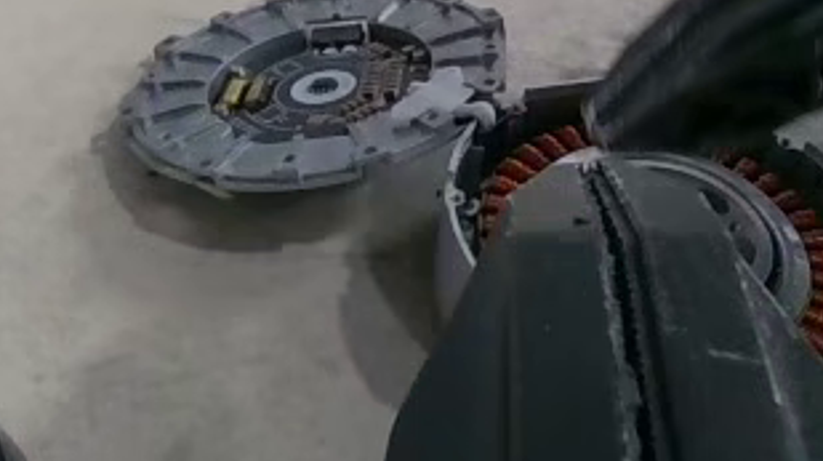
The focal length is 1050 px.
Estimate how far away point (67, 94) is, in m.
0.26
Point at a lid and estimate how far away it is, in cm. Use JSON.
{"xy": [302, 89], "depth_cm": 24.9}
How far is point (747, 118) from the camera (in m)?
0.19
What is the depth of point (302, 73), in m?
0.26
